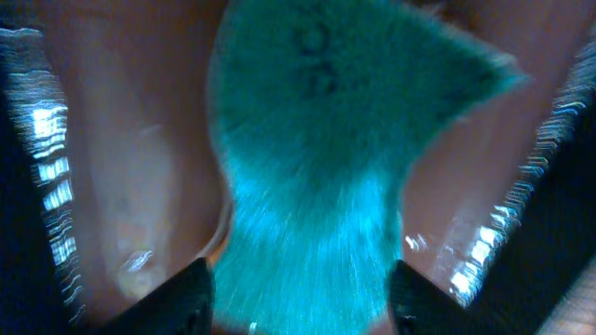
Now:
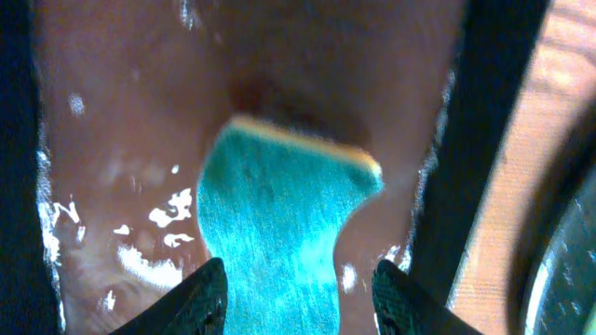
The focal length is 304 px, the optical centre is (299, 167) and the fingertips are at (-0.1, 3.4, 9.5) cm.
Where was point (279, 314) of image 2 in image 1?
[320, 266]
